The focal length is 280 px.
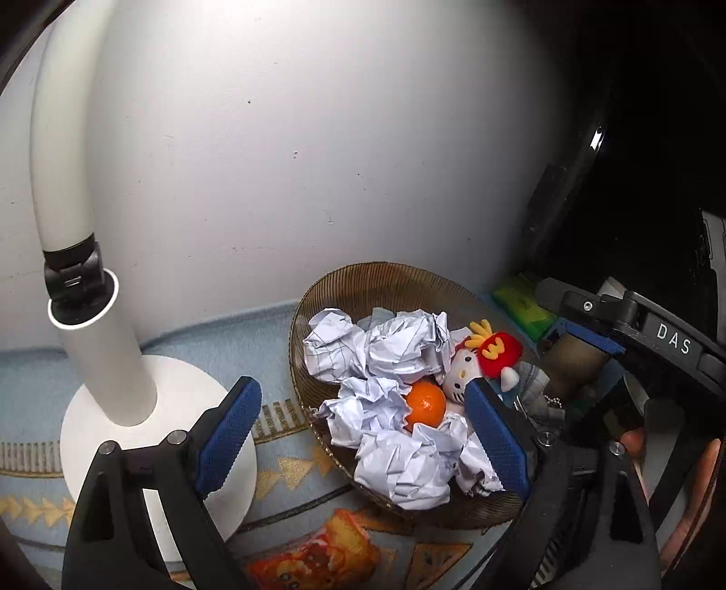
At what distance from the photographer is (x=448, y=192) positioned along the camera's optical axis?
0.904ft

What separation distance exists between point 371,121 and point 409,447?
8.45 inches

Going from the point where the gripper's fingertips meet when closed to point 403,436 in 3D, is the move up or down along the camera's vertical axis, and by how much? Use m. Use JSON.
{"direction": "down", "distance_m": 0.032}

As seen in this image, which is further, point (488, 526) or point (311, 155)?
point (311, 155)

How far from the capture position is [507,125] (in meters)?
0.24

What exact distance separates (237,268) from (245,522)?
0.19m

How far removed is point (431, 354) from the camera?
0.19 meters

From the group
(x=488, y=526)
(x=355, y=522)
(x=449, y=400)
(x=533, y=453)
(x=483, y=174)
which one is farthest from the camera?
(x=483, y=174)

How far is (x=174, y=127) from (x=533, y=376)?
34.6cm

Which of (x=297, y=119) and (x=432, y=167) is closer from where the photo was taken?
(x=297, y=119)

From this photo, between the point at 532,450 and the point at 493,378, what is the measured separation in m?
0.15

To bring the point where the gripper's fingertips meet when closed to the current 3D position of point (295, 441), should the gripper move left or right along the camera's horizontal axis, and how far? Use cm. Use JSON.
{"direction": "left", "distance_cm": 5.0}

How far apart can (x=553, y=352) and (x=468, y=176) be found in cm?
23.5

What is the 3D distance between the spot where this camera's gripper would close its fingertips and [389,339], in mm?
49

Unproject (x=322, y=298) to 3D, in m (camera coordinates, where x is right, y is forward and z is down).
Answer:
(-0.033, 0.245, -0.004)

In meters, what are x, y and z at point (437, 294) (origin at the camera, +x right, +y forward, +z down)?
(0.093, 0.328, -0.010)

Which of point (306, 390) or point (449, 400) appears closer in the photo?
point (306, 390)

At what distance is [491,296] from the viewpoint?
0.53 metres

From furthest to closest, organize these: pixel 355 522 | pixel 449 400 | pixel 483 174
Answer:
1. pixel 483 174
2. pixel 449 400
3. pixel 355 522

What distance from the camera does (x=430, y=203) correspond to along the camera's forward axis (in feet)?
0.90

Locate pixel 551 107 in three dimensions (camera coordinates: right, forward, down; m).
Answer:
(0.271, 0.251, -0.277)

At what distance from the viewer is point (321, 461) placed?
189mm

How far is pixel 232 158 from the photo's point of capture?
0.15 meters

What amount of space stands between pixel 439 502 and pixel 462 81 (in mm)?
316

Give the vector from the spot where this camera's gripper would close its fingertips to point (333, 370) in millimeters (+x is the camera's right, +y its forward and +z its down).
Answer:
(-19, 66, 14)

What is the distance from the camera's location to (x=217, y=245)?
184 millimetres

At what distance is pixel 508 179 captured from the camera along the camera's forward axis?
0.31 m
